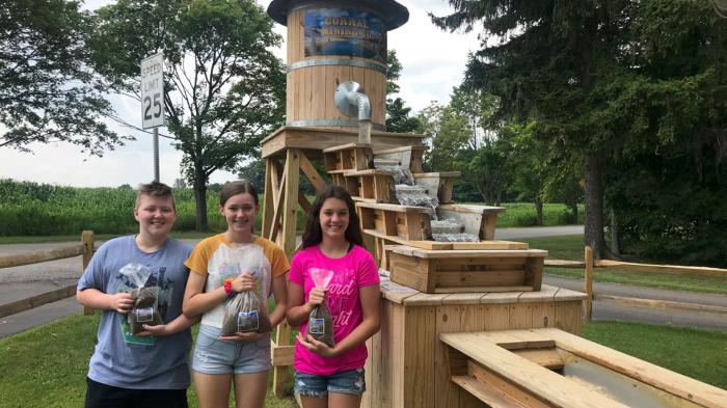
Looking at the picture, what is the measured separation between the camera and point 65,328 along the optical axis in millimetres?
7406

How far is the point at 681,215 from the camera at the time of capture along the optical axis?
1648cm

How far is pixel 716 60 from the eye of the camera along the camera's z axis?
12875 millimetres

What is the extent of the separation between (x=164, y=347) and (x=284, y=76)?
22360 millimetres

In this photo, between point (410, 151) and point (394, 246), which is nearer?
point (394, 246)

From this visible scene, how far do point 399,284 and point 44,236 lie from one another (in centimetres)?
2135

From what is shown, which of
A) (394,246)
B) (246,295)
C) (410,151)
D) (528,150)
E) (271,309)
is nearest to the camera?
(246,295)

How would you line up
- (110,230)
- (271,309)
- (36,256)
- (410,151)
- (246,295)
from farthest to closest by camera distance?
(110,230) → (271,309) → (36,256) → (410,151) → (246,295)

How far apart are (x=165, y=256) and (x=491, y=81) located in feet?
49.3

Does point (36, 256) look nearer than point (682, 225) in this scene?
Yes

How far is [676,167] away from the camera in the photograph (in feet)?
54.6

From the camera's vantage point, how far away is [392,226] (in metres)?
3.82

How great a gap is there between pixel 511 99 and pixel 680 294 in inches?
289

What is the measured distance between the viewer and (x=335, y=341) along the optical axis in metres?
2.65

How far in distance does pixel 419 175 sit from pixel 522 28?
46.4ft

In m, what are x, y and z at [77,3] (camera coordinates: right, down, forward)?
(-10.91, -7.64, 19.41)

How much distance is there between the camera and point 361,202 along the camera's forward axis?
13.8ft

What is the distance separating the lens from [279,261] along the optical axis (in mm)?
2684

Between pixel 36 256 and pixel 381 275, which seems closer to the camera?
pixel 381 275

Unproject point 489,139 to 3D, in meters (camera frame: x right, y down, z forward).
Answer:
(8.93, -4.55, 36.00)

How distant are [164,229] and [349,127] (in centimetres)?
326

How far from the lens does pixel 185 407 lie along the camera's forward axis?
256 cm

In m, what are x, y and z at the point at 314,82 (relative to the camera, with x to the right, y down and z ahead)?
(-0.54, -1.33, 5.59)
